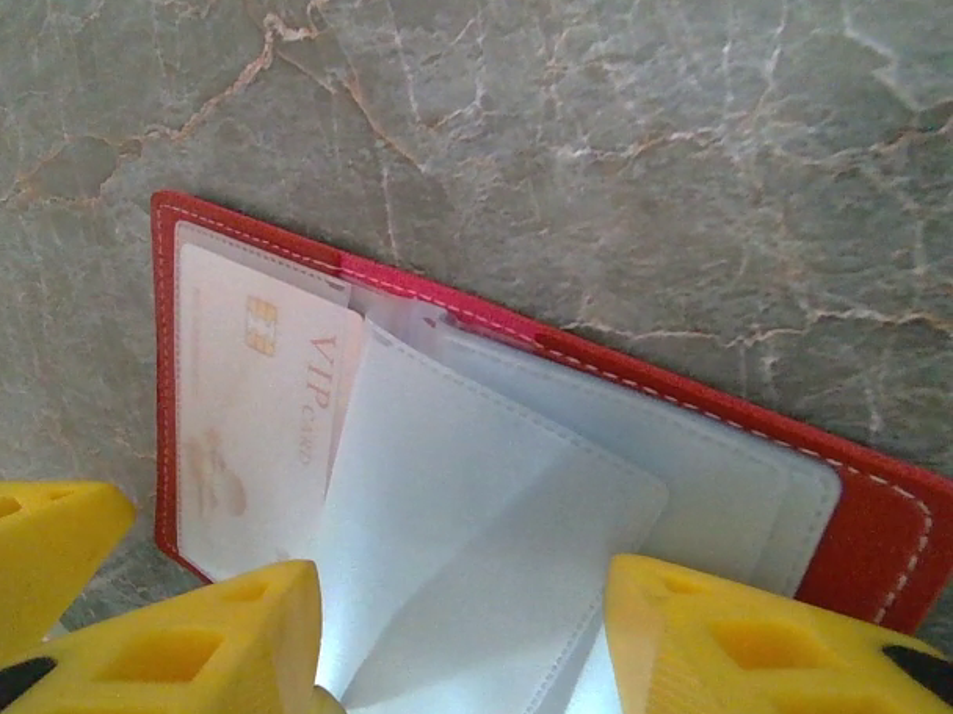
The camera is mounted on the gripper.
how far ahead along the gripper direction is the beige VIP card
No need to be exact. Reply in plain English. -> Around 2 inches to go.
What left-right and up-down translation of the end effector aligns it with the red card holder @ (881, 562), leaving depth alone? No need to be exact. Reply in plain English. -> Slide 2 inches to the right and 1 inch up.
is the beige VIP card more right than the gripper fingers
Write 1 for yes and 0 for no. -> 0
